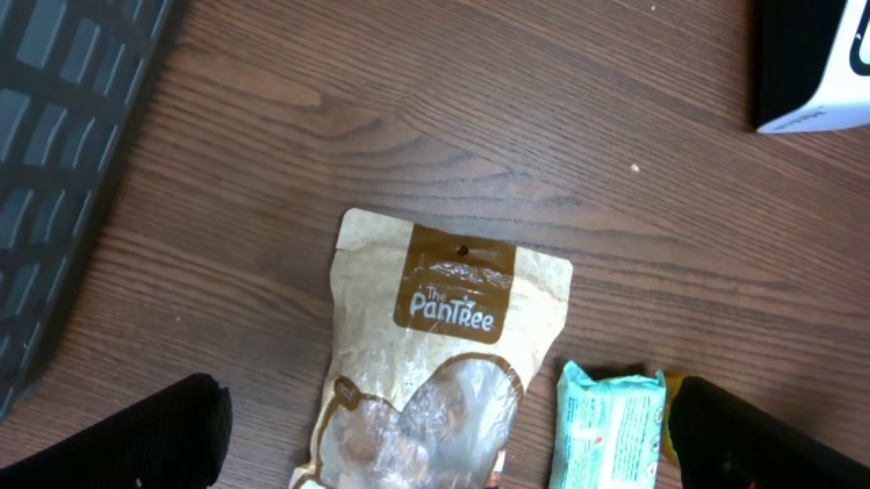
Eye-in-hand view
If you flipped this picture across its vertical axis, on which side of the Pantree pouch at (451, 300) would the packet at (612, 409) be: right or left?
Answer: left
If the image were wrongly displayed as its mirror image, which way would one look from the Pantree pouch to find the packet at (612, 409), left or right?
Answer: left
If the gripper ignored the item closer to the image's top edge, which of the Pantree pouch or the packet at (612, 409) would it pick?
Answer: the packet
